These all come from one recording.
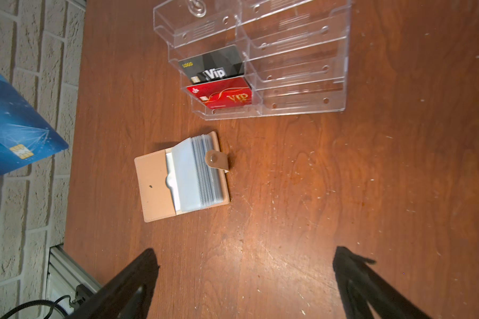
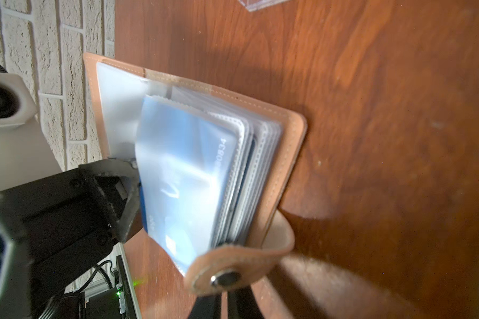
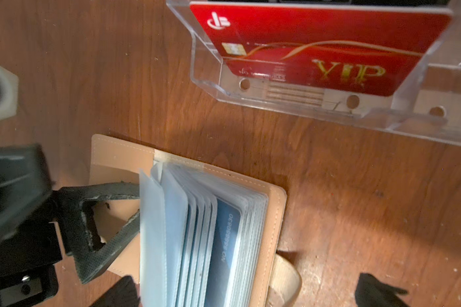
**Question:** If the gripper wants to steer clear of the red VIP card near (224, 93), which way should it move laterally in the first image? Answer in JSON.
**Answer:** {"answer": "right"}

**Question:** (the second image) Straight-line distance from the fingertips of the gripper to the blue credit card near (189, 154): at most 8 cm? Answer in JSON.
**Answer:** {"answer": true}

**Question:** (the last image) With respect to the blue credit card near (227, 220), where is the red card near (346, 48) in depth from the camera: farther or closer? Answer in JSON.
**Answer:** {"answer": "closer"}

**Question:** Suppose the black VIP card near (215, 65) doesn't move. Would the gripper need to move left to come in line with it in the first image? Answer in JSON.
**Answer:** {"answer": true}

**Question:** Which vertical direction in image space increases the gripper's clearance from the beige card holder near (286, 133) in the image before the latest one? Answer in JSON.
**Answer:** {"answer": "down"}

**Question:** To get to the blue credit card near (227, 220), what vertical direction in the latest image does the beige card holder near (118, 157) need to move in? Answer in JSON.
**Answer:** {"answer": "down"}

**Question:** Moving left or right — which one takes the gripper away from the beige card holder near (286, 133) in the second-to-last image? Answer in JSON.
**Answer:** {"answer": "left"}

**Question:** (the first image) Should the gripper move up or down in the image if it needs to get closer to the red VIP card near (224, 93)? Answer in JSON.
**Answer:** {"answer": "up"}

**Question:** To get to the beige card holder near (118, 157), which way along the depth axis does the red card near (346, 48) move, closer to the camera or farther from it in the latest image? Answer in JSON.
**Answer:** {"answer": "farther"}

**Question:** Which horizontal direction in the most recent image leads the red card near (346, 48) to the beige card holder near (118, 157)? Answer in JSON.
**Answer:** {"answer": "left"}

